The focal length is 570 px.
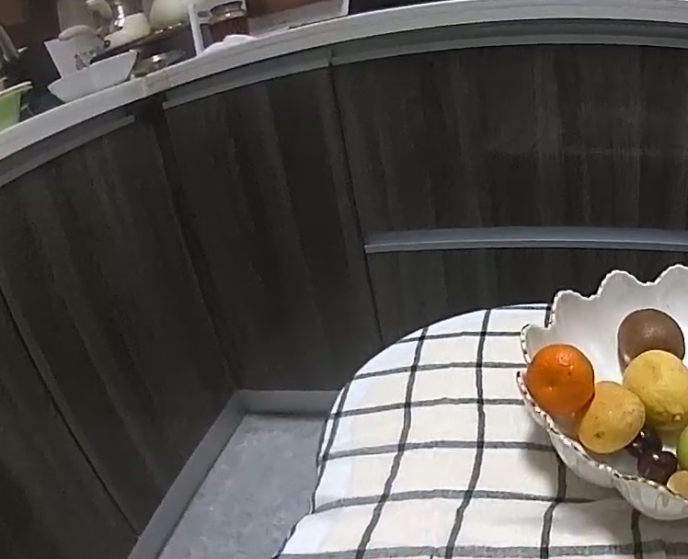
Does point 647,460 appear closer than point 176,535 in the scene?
Yes

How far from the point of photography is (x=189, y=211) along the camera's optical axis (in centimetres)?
112.0

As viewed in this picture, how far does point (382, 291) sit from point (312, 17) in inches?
32.42

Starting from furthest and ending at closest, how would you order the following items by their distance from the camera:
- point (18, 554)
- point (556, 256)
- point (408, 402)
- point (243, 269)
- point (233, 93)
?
point (243, 269), point (233, 93), point (556, 256), point (18, 554), point (408, 402)

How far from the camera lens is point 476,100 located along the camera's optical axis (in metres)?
0.85

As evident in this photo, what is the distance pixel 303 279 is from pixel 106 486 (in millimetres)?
530

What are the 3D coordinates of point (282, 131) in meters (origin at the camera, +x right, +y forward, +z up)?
(-0.115, 0.978, 0.263)

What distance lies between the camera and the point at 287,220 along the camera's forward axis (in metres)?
1.05

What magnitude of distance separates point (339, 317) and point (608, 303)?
0.70 metres

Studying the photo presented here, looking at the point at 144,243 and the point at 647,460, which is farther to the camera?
the point at 144,243

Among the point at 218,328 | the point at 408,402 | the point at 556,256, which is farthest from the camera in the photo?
the point at 218,328

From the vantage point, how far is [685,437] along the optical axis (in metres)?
0.30

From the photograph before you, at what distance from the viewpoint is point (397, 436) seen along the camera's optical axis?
0.44m

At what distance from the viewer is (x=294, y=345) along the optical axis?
118.9 centimetres

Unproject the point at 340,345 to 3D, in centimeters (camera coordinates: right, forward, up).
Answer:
(-0.6, 115.0, -13.3)

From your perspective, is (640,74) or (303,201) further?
(303,201)

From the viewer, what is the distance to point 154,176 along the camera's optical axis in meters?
1.06

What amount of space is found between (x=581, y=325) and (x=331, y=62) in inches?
25.37

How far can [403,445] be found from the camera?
42.5cm

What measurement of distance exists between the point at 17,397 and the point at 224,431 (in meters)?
0.59

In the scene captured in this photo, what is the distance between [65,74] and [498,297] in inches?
50.80

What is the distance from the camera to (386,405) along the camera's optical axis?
1.560 ft

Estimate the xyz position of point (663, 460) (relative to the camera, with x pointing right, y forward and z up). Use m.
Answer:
(0.204, 0.307, -0.111)
